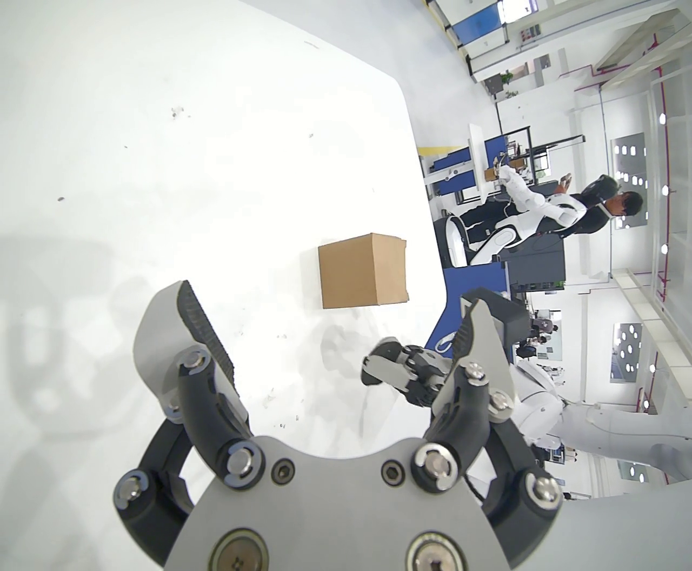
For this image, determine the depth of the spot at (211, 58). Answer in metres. The range from the camera to the spot at (211, 58) is 0.23 m.
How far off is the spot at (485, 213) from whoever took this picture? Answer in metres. The distance between the lens and the spot at (485, 213) is 2.61 m.
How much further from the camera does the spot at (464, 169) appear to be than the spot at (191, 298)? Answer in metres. Seen from the camera, the spot at (464, 169) lies further off than the spot at (191, 298) by about 1.93 m.
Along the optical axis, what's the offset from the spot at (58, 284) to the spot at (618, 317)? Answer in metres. The depth gap between the spot at (58, 284) and the farther spot at (618, 317) is 4.55 m.
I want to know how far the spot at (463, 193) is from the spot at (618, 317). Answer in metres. The 3D distance between the spot at (463, 193) and the spot at (618, 317) comes to 4.28 m.
